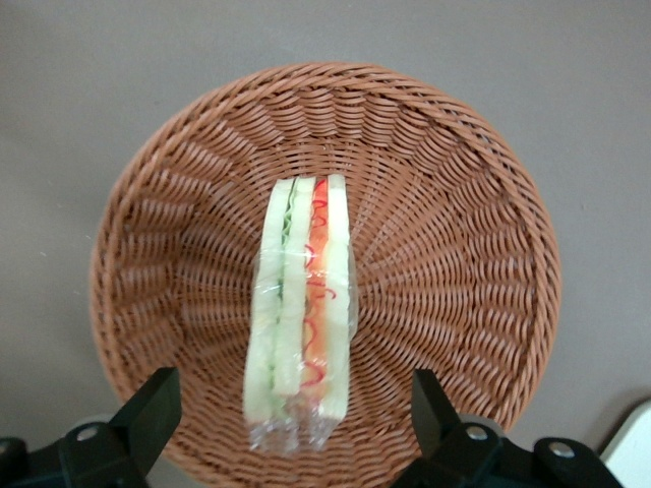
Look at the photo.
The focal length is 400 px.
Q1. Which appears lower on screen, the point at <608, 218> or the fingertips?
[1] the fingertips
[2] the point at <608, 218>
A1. 1

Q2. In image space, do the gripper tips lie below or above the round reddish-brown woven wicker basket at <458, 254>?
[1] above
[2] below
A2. 2

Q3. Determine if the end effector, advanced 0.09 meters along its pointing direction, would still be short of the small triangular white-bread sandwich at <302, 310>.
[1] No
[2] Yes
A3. 1

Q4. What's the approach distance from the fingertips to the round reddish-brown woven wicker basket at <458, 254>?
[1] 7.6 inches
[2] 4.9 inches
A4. 2

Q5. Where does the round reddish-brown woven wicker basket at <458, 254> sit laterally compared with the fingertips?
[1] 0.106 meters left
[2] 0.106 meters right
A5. 2

